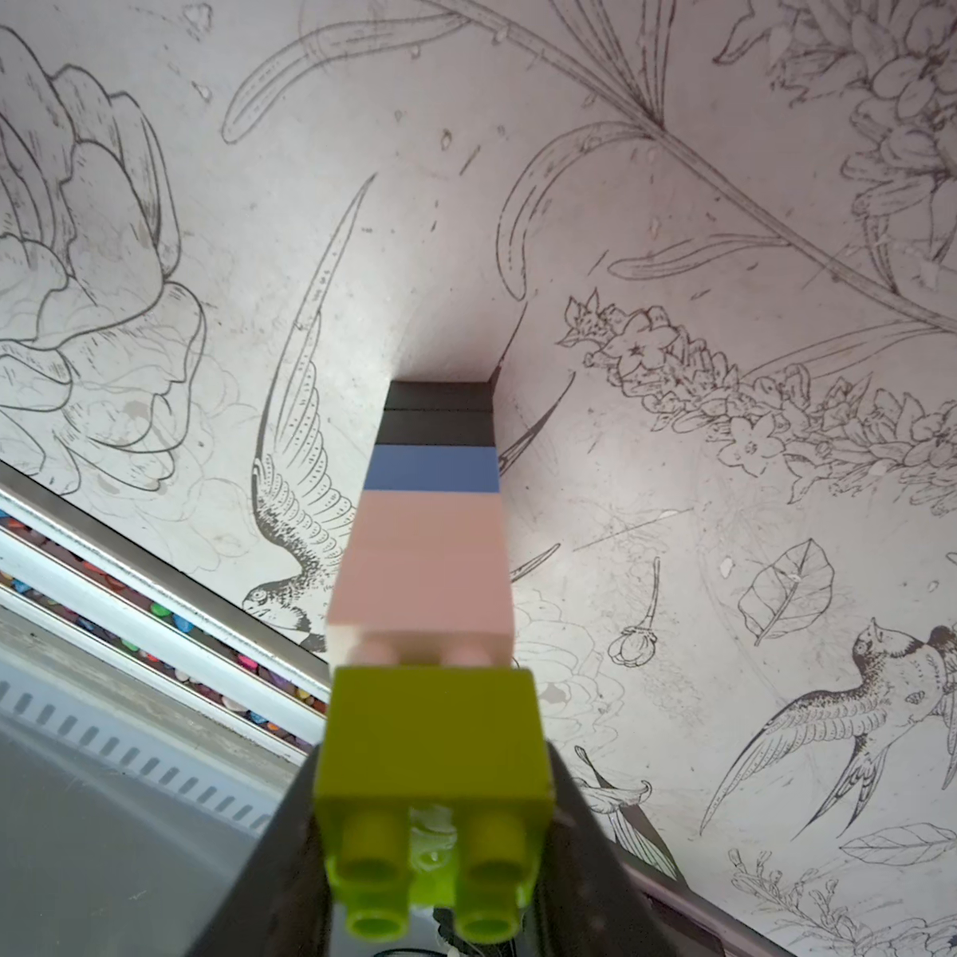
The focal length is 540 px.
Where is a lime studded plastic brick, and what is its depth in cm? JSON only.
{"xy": [431, 795], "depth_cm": 6.3}
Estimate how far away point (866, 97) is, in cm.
12.8
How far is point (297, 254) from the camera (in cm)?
15.2
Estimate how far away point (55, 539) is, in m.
0.207
